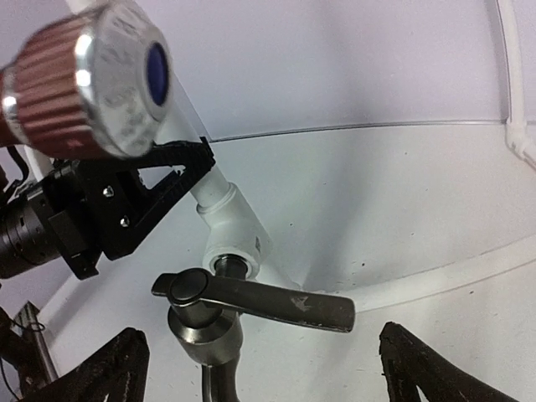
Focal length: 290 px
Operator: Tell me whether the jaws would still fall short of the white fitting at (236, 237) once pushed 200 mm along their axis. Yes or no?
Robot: no
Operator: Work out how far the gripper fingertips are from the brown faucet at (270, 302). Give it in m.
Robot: 0.018 m
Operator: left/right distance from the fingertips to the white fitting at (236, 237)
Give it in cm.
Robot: 1.8 cm to the left
